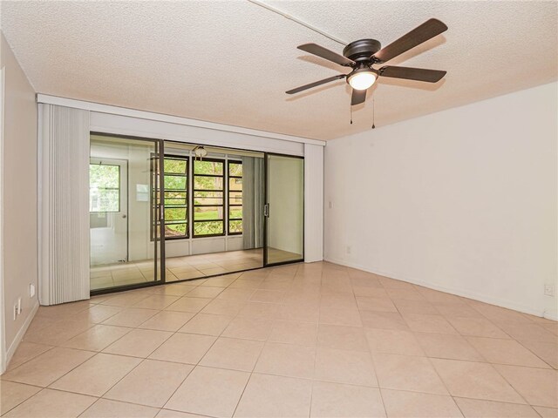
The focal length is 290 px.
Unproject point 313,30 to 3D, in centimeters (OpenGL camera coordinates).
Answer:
(26, 133, -215)

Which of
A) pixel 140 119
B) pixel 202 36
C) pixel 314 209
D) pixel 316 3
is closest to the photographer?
pixel 316 3

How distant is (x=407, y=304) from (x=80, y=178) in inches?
176

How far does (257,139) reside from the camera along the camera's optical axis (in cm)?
529

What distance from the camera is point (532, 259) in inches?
129

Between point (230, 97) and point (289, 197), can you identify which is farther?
point (289, 197)

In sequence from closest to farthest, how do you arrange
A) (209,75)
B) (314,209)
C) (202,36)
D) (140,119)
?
(202,36) < (209,75) < (140,119) < (314,209)

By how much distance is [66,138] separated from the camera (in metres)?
3.60

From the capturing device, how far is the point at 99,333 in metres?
2.81

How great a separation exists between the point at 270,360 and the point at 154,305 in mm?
1913

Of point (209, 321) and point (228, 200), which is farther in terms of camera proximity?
point (228, 200)

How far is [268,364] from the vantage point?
7.61 feet

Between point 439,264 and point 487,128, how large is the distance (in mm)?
1920

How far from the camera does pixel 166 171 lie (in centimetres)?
646

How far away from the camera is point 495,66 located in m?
2.72

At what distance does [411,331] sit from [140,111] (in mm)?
4343

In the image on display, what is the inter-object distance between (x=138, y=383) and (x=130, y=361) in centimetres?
34

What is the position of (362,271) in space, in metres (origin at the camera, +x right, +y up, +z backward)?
(1.53, -1.14, -5.27)

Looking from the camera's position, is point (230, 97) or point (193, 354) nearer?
point (193, 354)

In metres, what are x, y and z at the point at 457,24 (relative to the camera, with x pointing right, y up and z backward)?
(1.29, 1.33, -2.08)

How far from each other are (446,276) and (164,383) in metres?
3.80

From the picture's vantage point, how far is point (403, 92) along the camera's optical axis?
133 inches

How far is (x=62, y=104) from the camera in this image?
3543 mm
